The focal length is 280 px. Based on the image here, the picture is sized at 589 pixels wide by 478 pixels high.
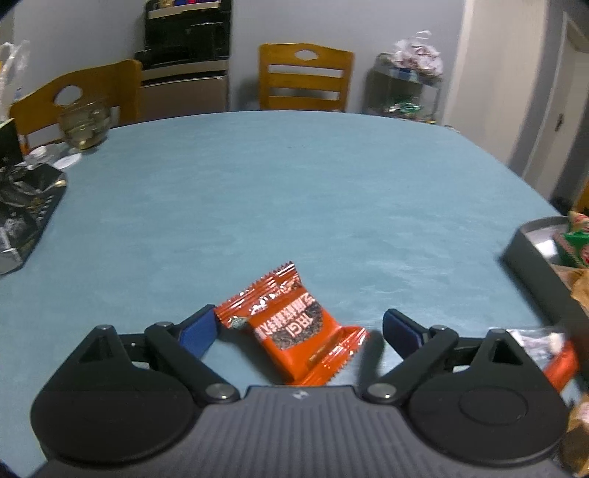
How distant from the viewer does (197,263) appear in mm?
189

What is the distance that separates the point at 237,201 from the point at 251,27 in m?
1.22

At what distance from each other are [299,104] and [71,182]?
3.529 ft

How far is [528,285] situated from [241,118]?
1.607 feet

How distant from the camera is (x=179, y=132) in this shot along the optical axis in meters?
0.39

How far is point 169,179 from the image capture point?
275 mm

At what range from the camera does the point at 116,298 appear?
15.6cm

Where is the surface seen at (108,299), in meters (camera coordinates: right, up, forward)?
(-0.134, -0.040, 0.154)

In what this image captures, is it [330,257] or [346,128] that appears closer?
[330,257]

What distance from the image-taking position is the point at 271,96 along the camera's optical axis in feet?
3.60

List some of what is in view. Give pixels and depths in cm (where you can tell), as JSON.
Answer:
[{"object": "black box", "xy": [25, 206]}, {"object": "glass bowl", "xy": [86, 124]}, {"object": "orange snack packet", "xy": [291, 331], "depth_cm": 13.0}]

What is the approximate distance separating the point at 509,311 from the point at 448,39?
5.609 feet

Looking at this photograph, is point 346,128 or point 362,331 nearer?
point 362,331

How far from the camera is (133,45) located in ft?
2.83

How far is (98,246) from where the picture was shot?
18.9 centimetres

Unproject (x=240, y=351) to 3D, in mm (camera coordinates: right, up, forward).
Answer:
(-33, -60, 140)

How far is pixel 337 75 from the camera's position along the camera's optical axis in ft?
3.78

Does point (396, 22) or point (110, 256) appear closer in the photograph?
point (110, 256)
